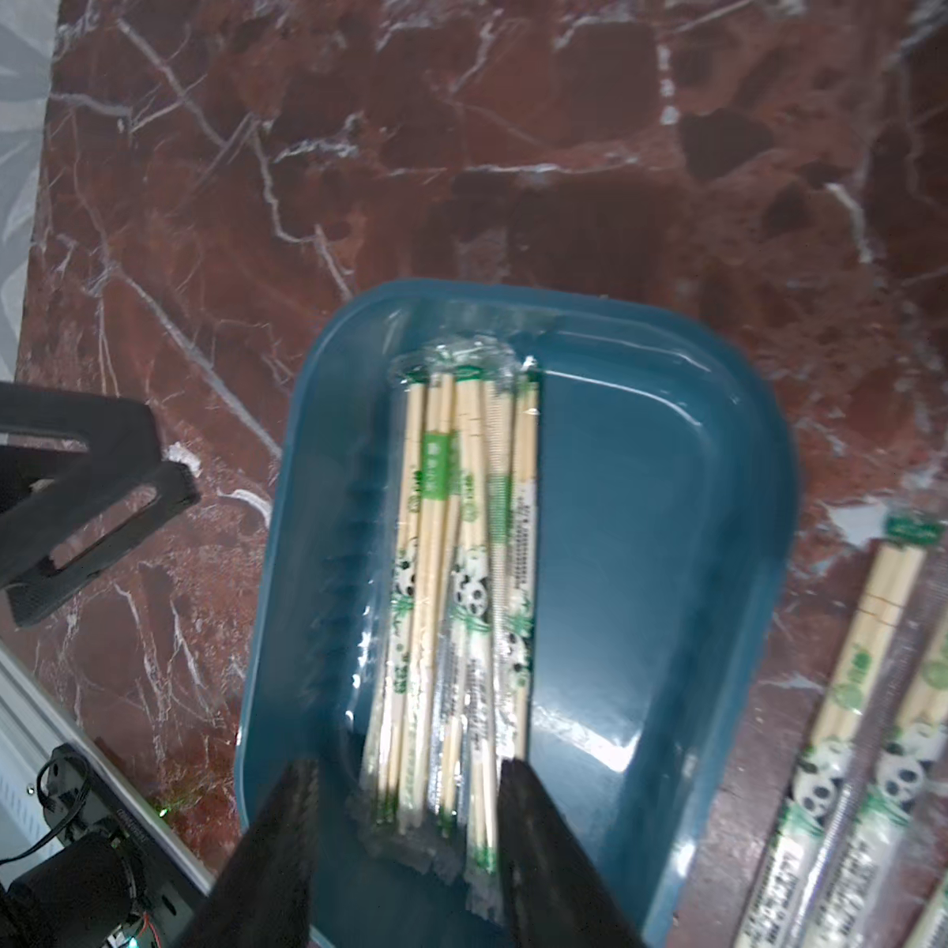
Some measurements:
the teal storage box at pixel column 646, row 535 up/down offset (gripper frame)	down 0.9 in
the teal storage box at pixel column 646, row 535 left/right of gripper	right
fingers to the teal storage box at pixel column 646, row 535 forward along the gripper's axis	4.5 in
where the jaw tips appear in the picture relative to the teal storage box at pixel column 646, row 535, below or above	below
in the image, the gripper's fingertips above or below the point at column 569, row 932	above
